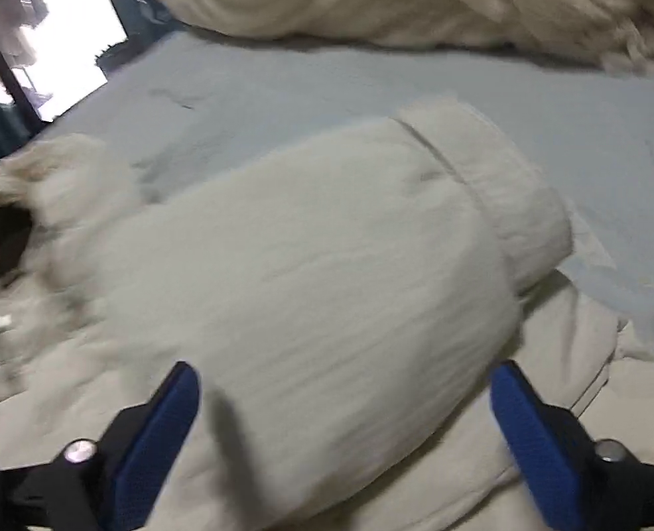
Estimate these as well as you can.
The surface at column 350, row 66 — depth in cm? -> 54.9
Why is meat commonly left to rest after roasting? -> Resting allows the juices to redistribute, so that less liquid is lost when the meat is carved.
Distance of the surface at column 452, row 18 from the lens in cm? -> 49.0
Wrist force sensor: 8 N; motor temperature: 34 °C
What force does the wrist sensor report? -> 8 N
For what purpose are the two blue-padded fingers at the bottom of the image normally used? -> Gripping and holding objects
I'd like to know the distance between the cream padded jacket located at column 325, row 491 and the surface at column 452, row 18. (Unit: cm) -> 59.1
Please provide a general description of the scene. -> A bulky cream-coloured fabric item, which appears to be a padded garment, lies on a light grey surface. Two gripper fingers with blue pads are visible at the lower edge of the view. More pale fabric lies at the top, and a bright area can be seen in the upper left corner.
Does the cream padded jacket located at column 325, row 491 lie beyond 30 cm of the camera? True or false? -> false
